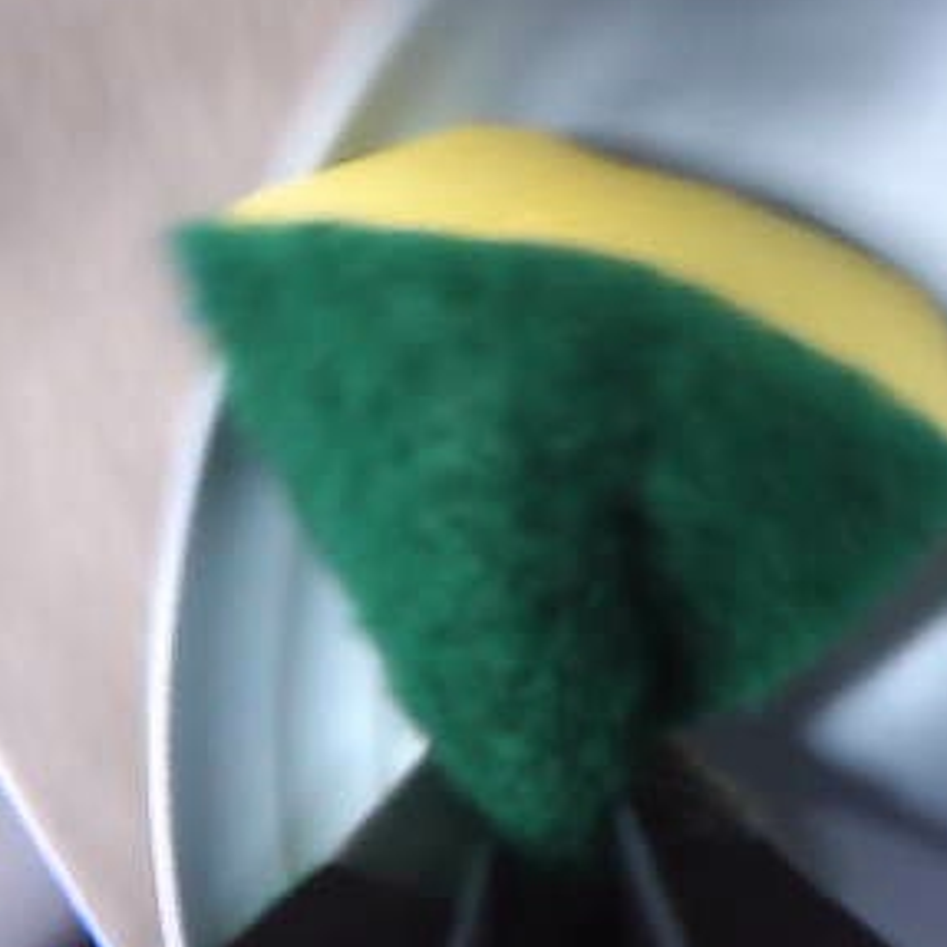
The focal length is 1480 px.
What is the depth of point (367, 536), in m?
0.120
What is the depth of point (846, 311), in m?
0.143
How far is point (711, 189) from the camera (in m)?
0.155
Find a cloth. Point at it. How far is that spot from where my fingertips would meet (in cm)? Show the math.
Where the fingertips would meet: pixel (549, 731), depth ≈ 13.4 cm
Cloth: pixel (595, 450), depth ≈ 12.1 cm
Ahead = object depth - fingertip depth = 12.1 - 13.4 = -1.3 cm
Right of the fingertips ≈ 0.4 cm
Down from the fingertips ≈ -2.5 cm
Straight-line distance = sqrt(ahead^2 + right^2 + down^2) = sqrt((-1.3)^2 + 0.4^2 + (-2.5)^2) = 2.8 cm
